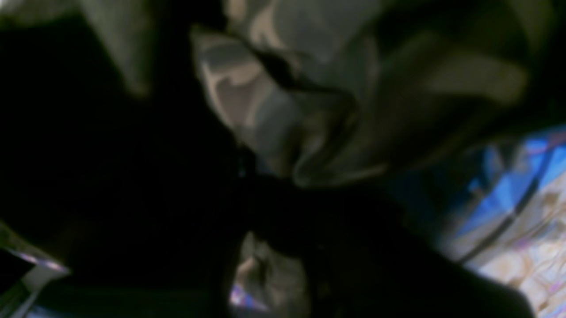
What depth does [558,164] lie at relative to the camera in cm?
9.5

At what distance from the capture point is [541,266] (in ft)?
0.395

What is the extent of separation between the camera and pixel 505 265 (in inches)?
4.73

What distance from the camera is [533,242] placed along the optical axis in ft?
0.377

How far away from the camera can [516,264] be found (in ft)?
0.396

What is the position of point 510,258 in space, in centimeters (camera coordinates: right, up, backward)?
(11.3, -4.9, -11.9)

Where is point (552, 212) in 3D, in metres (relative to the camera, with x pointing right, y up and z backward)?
(0.117, -0.023, -0.104)

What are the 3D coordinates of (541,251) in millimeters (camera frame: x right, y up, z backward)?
(128, -46, -117)

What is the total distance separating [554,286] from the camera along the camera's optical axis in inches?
4.87

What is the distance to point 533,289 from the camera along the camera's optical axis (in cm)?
12.7

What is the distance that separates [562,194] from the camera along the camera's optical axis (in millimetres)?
98

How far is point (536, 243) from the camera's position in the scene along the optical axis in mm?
115
